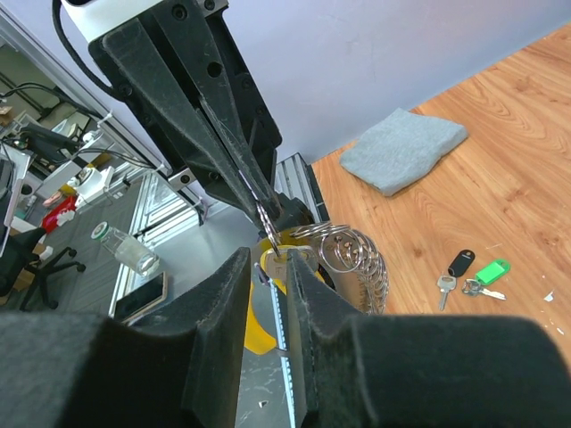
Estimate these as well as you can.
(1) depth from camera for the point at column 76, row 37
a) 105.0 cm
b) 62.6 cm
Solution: b)
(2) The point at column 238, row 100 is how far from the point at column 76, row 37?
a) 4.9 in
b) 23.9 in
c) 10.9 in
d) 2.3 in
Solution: b)
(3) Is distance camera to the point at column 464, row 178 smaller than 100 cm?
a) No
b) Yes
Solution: b)
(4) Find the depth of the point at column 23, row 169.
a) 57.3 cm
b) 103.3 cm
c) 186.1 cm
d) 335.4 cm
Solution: a)
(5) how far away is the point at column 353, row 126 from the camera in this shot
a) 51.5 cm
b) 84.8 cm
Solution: b)
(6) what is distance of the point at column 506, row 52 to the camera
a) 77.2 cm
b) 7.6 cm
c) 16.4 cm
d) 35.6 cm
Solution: a)
